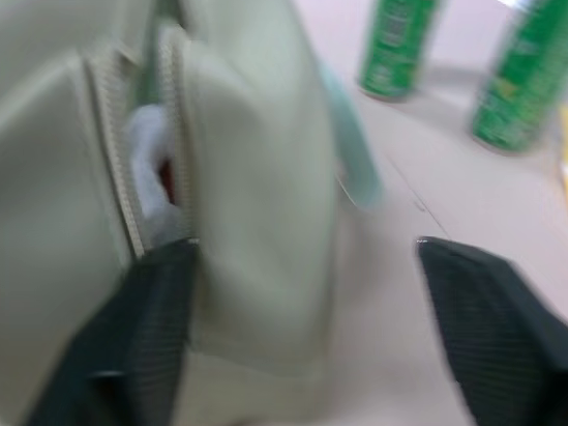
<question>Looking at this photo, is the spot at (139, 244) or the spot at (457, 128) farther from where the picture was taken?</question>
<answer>the spot at (457, 128)</answer>
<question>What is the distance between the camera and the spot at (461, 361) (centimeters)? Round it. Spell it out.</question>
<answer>eight centimetres</answer>
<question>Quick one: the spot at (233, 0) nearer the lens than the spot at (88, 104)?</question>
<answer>no</answer>
